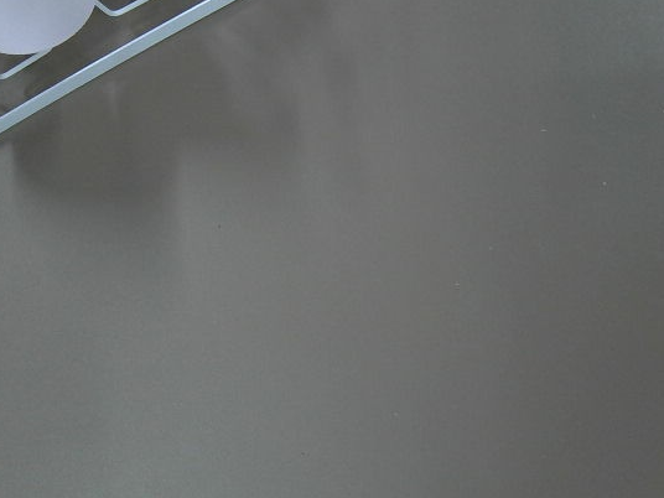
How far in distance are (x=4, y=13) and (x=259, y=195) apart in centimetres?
16.7

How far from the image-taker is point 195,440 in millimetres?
369

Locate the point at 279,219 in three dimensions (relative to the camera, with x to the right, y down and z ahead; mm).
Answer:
(-34, -19, 371)

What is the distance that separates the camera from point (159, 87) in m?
0.385

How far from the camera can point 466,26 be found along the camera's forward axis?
0.366m

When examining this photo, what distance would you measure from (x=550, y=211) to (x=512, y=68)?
0.307 feet

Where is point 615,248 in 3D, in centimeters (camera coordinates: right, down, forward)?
(17.3, 0.0, 34.9)

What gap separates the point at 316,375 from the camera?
1.191ft

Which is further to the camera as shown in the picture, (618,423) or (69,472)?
(69,472)

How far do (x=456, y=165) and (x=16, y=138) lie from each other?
29.5cm

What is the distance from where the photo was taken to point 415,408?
0.356 m

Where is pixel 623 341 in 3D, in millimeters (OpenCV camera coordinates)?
(176, 56, 345)

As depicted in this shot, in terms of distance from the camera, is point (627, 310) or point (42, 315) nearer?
point (627, 310)

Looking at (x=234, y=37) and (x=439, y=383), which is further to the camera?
(x=234, y=37)

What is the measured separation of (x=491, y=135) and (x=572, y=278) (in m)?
0.101

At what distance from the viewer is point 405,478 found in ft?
1.161

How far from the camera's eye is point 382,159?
36.7 centimetres

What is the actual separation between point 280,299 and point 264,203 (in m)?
0.062

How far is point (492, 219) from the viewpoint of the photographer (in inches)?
14.07

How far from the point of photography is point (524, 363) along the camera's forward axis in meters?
0.350

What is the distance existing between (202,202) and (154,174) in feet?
0.126
